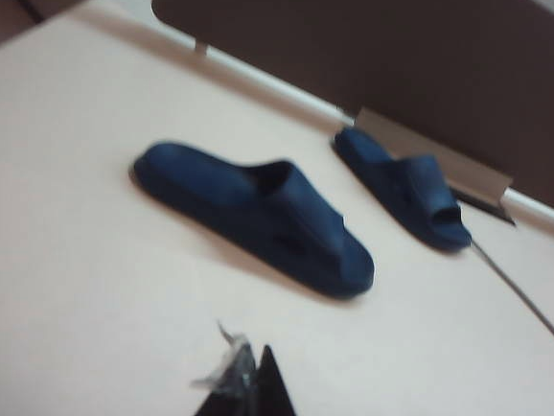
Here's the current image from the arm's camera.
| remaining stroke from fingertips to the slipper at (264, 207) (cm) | 29.7 |
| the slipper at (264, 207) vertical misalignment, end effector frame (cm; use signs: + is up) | -14.4 |
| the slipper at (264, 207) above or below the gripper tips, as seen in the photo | above |
